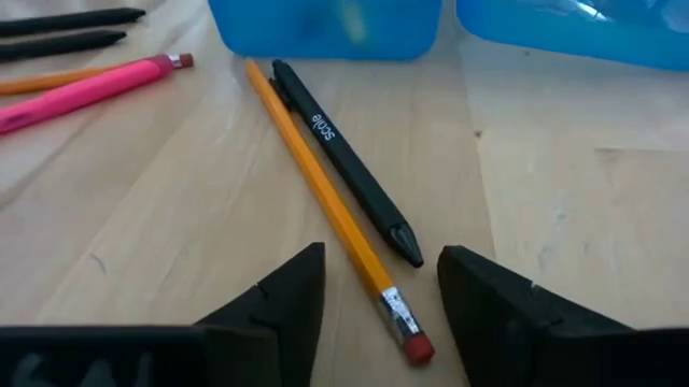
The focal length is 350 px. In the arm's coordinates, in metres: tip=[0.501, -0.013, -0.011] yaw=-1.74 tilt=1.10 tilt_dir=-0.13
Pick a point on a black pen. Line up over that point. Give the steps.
Black pen: at (389, 220)
Where the gripper would land: (380, 254)
Offset right in the picture ≈ 0.002 m
Offset up in the picture ≈ 0.004 m
Picture right, in the arm's axes = (cos(yaw), sin(yaw)) = (cos(-1.74), sin(-1.74)) = (-0.168, -0.986)
Picture up, in the arm's axes = (-sin(yaw), cos(yaw)) = (0.986, -0.168)
Move = offset right × picture right + offset up × picture up = 0.002 × (-0.168, -0.986) + 0.004 × (0.986, -0.168) = (0.004, -0.003) m
Target = tip + move = (0.501, -0.013) + (0.004, -0.003) = (0.505, -0.016) m
Length of the move = √(0.004² + (-0.003)²) = 0.005 m
Lined up to begin with (within 0.02 m)? 0.005 < 0.02, so yes
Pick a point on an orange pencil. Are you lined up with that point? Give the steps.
Orange pencil: at (412, 339)
Where the gripper would land: (380, 254)
Offset right in the picture ≈ 0.006 m
Offset up in the picture ≈ -0.028 m
Picture right, in the arm's axes = (cos(yaw), sin(yaw)) = (cos(-1.74), sin(-1.74)) = (-0.168, -0.986)
Picture up, in the arm's axes = (-sin(yaw), cos(yaw)) = (0.986, -0.168)
Move = offset right × picture right + offset up × picture up = 0.006 × (-0.168, -0.986) + (-0.028) × (0.986, -0.168) = (-0.029, -0.001) m
Target = tip + move = (0.501, -0.013) + (-0.029, -0.001) = (0.472, -0.014) m
Length of the move = √((-0.029)² + (-0.001)²) = 0.029 m
Lined up (within 0.02 m)? 0.029 ≥ 0.02, so no
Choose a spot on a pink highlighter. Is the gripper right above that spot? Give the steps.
Pink highlighter: at (82, 92)
Where the gripper would land: (380, 254)
Offset right in the picture ≈ -0.135 m
Offset up in the picture ≈ 0.085 m
Picture right, in the arm's axes = (cos(yaw), sin(yaw)) = (cos(-1.74), sin(-1.74)) = (-0.168, -0.986)
Picture up, in the arm's axes = (-sin(yaw), cos(yaw)) = (0.986, -0.168)
Move = offset right × picture right + offset up × picture up = -0.135 × (-0.168, -0.986) + 0.085 × (0.986, -0.168) = (0.106, 0.119) m
Target = tip + move = (0.501, -0.013) + (0.106, 0.119) = (0.607, 0.106) m
Length of the move = √(0.106² + 0.119²) = 0.159 m
Lined up (within 0.02 m)? 0.159 ≥ 0.02, so no
